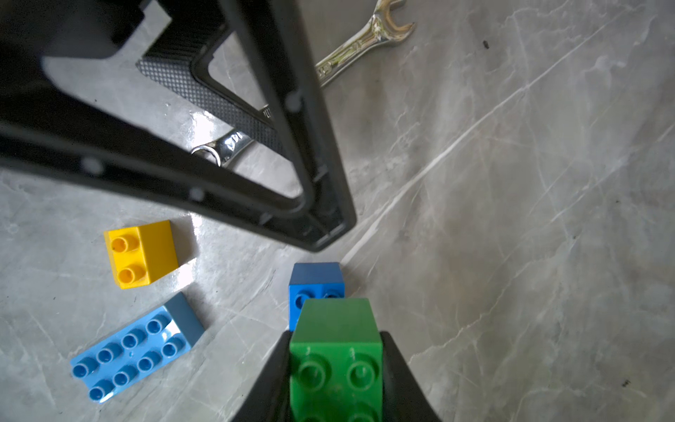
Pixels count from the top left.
3D dist the blue brick at pixel column 315, row 279 to the grey table at pixel column 512, row 219 = 156 mm
viewer distance to the spot at column 570, row 240 = 189 mm
distance from the spot at column 572, row 89 to the spot at column 570, row 240 = 108 mm
distance camera to the blue brick at pixel column 315, row 279 = 140 mm
the grey table at pixel column 512, row 219 distance from lens = 182 mm
measured depth of the spot at column 179, row 363 = 167 mm
the spot at column 380, row 263 z-depth = 175 mm
the spot at column 608, row 55 z distance from camera = 180 mm
